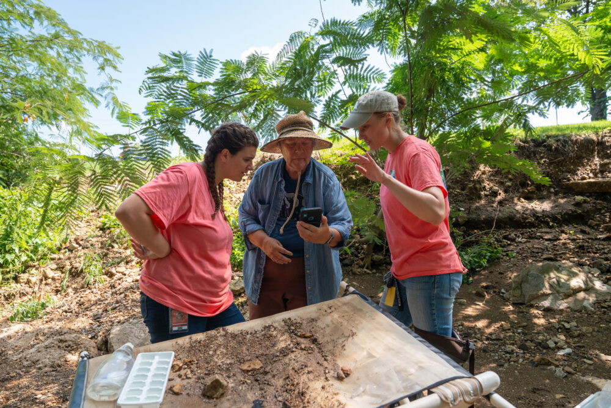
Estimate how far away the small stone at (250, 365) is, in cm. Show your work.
Opposite edges: (240, 369), (261, 362)
Physical size ≈ 8.8 cm
Size in pixels = √((261 - 240)² + (369 - 362)²) = 22 px
Focal length ≈ 350 px
Distance from the camera = focal length × physical size / size in pixels = 350 × 8.8 / 22 = 140.0 cm
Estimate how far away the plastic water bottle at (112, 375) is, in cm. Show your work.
Opposite edges: (128, 342), (99, 401)
Physical size ≈ 24.0 cm
Size in pixels = √((128 - 99)² + (401 - 342)²) = 66 px
Distance from the camera = focal length × physical size / size in pixels = 350 × 24.0 / 66 = 127.3 cm
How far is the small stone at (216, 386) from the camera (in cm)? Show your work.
Opposite edges: (203, 387), (228, 387)
Physical size ≈ 9.1 cm
Size in pixels = 228 - 203 = 25 px
Distance from the camera = focal length × physical size / size in pixels = 350 × 9.1 / 25 = 127.4 cm
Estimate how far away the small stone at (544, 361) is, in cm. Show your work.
Opposite edges: (533, 360), (559, 365)
Physical size ≈ 23.0 cm
Size in pixels = √((559 - 533)² + (365 - 360)²) = 26 px
Distance from the camera = focal length × physical size / size in pixels = 350 × 23.0 / 26 = 309.6 cm
